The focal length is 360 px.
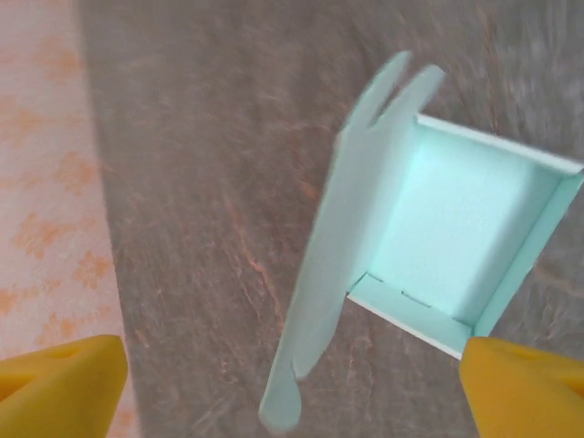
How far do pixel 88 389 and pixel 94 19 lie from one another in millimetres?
509

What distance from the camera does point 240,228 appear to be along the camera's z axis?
1.330ft

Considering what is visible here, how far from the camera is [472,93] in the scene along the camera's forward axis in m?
0.258

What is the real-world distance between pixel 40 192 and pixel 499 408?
53.3 centimetres

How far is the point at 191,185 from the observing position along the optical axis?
430 mm

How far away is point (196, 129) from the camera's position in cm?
40.3

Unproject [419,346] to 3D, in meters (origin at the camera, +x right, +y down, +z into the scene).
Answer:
(0.121, 0.116, 0.327)

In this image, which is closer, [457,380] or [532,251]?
[532,251]

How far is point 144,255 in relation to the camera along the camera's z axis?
1.679ft

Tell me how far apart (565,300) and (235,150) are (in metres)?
0.314

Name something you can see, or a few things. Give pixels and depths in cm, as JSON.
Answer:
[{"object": "paper box", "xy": [456, 237], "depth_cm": 28.6}]

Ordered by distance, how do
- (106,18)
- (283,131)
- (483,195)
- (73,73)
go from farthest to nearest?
(73,73) > (106,18) > (283,131) > (483,195)

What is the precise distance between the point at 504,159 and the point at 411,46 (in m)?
0.109

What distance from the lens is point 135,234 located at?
510 millimetres

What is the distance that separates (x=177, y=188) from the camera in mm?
443

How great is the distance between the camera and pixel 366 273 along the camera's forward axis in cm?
33.0

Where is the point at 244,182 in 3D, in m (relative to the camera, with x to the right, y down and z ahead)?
(-0.047, -0.040, 0.386)

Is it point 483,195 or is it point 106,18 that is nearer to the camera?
point 483,195
